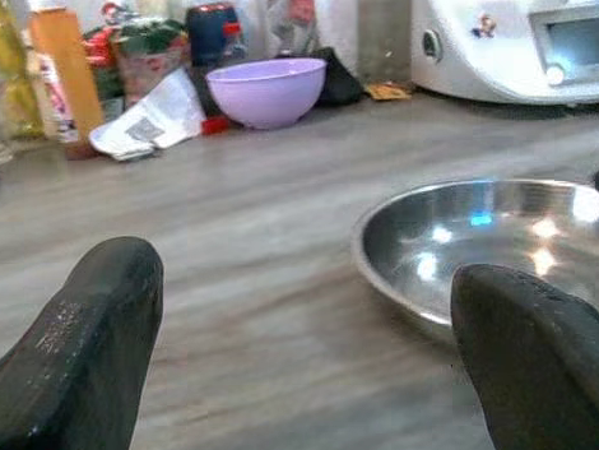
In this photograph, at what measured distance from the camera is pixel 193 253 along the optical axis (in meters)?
0.324

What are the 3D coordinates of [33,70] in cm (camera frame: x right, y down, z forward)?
(-28.5, -16.5, 54.5)

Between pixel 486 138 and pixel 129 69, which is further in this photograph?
pixel 129 69

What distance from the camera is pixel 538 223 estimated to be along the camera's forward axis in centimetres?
29.1

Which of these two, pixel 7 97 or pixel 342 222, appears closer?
pixel 342 222

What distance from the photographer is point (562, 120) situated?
1.691ft

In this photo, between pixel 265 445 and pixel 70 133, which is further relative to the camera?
pixel 70 133

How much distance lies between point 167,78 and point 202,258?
1.150 ft

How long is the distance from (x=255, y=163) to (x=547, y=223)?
0.268 meters

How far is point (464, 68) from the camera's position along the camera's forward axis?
1.754ft

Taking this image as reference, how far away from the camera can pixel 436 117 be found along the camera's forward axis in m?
0.565

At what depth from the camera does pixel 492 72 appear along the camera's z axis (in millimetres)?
514

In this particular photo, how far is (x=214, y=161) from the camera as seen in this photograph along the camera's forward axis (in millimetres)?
504

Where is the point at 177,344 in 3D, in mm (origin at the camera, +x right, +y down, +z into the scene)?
(-56, 55, 235)

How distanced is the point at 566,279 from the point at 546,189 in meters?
0.056

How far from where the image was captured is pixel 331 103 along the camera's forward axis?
26.08 inches

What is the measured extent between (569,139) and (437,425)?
0.366 meters

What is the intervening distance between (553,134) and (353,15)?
32.2 cm

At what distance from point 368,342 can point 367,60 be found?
0.570 metres

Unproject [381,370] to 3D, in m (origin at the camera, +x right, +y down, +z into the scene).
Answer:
(0.033, 0.059, 0.210)

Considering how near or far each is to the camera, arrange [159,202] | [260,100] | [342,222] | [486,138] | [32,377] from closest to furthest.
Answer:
1. [32,377]
2. [342,222]
3. [159,202]
4. [486,138]
5. [260,100]

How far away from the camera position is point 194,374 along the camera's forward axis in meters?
0.216

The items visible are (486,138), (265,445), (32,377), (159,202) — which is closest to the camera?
(32,377)
